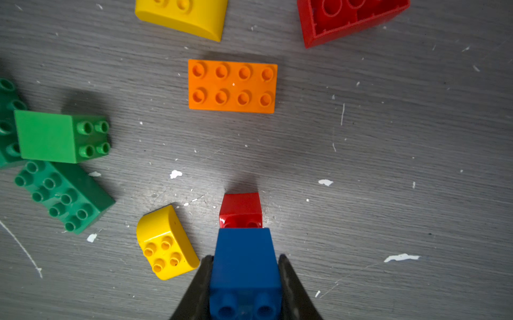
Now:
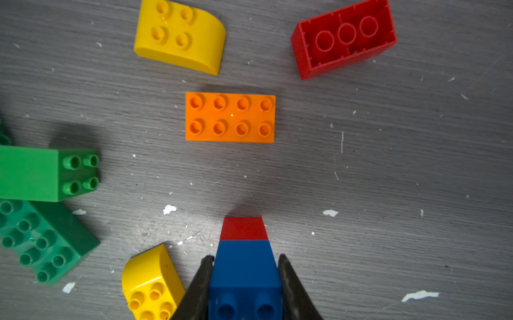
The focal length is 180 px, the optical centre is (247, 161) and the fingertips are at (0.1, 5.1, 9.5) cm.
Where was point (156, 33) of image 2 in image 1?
out of view
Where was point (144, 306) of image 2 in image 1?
[157, 254]
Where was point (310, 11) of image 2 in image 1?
out of view
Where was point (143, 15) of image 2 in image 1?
out of view
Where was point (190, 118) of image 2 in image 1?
[193, 86]
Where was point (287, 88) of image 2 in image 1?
[290, 57]
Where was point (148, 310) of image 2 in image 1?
[160, 257]
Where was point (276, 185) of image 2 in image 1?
[275, 155]
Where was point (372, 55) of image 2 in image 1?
[383, 21]
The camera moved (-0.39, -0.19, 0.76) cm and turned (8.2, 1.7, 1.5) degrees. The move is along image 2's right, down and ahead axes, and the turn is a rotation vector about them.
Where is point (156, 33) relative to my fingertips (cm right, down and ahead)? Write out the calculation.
Same point in image 1: out of view, so can't triangulate
Depth ≈ 11.7 cm
Right of the camera ≈ -5.9 cm
Down from the camera ≈ -7.8 cm
From the fingertips = (right, down, depth) - fingertips = (-5.9, -7.8, 11.7) - (0.1, 5.1, 9.5) = (-6.0, -12.9, 2.2) cm
Between the fingers? no
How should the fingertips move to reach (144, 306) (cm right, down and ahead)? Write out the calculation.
Same point in image 1: (157, 254)
Lens distortion: small, but non-square pixels can throw off triangulation
Depth ≈ 13.1 cm
Right of the camera ≈ -7.5 cm
Down from the camera ≈ 9.9 cm
From the fingertips = (right, down, depth) - fingertips = (-7.5, 9.9, 13.1) - (0.1, 5.1, 9.5) = (-7.6, 4.8, 3.6) cm
Between the fingers? no
